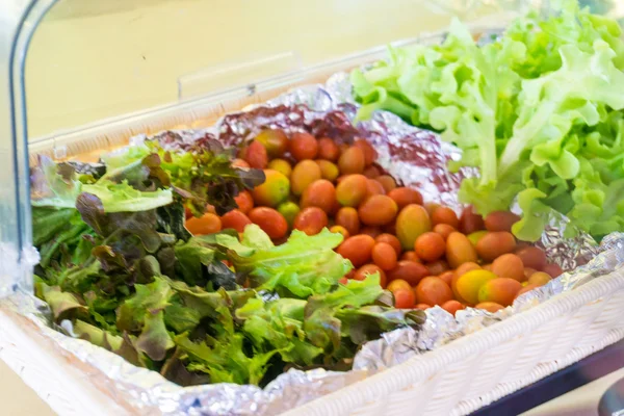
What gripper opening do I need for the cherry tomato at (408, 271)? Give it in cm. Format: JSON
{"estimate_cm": 1.9}
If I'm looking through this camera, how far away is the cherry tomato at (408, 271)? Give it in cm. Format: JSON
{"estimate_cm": 86.0}
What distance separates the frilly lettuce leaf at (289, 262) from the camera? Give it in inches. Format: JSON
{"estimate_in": 29.9}
